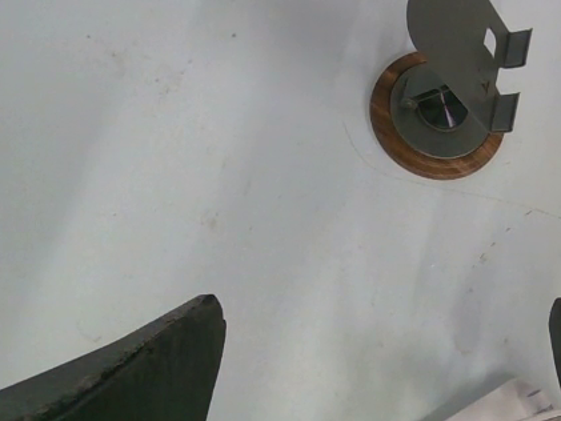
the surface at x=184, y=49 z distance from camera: 15.6 in
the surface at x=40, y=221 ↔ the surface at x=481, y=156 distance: 10.8 in
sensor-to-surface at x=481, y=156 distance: 14.6 in
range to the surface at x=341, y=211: 14.4 in
